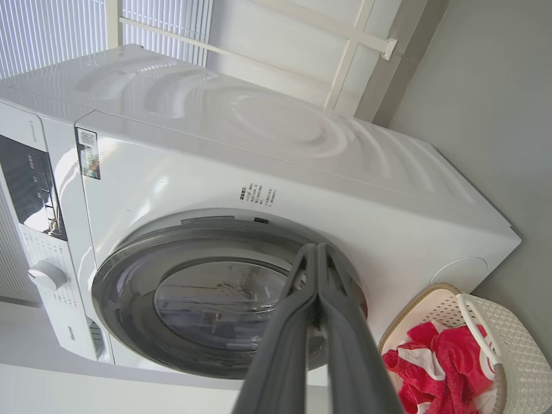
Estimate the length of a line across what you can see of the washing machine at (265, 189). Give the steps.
Real size ≈ 86.6 cm
Opposite edges: (28, 261), (425, 142)
Size in the image = sqrt((425 - 28)^2 + (261 - 142)^2) = 414 px
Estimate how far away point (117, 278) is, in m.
0.417
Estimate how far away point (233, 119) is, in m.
0.490
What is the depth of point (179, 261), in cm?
42.8
